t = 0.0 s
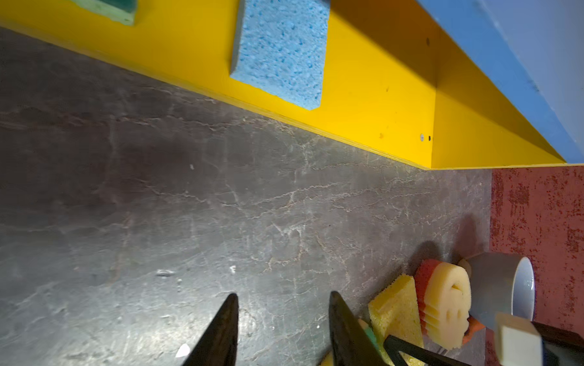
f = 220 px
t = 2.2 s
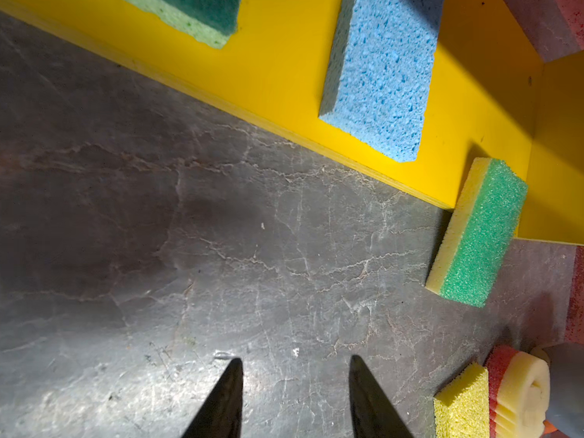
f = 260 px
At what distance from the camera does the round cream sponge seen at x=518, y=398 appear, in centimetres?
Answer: I'd say 26.5cm.
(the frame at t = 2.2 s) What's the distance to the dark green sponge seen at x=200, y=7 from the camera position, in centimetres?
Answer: It's 10.0cm away.
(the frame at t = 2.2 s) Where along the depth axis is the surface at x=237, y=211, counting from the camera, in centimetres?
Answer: 14.4cm, roughly.
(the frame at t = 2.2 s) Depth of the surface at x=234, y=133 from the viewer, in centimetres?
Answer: Its depth is about 14.1cm.
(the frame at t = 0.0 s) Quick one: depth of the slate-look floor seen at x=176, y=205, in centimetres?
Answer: The depth is 14.9cm.
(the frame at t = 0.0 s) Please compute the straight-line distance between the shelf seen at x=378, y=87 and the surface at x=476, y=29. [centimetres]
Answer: Around 18.2cm, point to point.
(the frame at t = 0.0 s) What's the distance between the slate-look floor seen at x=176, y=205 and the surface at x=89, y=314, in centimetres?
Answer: Roughly 7.3cm in a straight line.
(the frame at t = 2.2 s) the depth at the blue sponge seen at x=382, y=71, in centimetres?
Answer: Close to 15.7cm.
